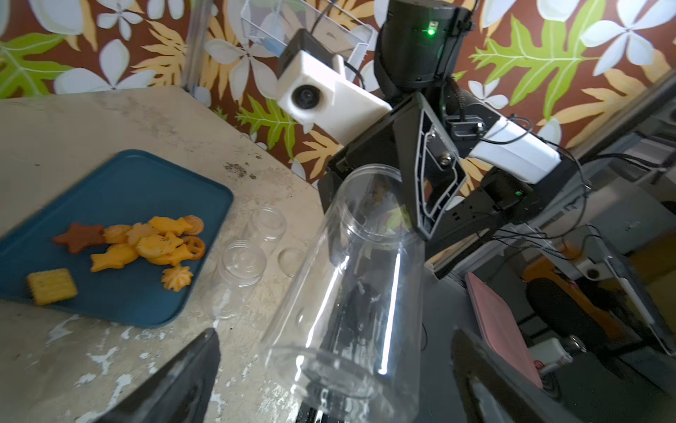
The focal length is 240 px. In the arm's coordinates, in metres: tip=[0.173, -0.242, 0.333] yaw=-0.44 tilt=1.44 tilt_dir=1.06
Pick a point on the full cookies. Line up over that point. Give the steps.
Full cookies: at (157, 241)
Where the gripper would land: below the image
Gap right in the image ≈ -0.160 m
Gap up in the image ≈ 0.219 m
Image right, in the arm's axes = (cos(yaw), sin(yaw)) = (cos(-0.44), sin(-0.44)) = (0.905, -0.426)
Image up, in the arm's axes = (-sin(yaw), cos(yaw)) = (0.426, 0.905)
Move = gap right * image right + gap up * image up = -0.160 * (0.905, -0.426) + 0.219 * (0.426, 0.905) = (-0.052, 0.266) m
New position = tip + move = (0.173, -0.242) + (-0.052, 0.266) = (0.121, 0.024) m
Length of the move = sqrt((-0.052)^2 + 0.266^2) = 0.271 m
Already lined up (within 0.02 m)? 0.271 >= 0.02, so no
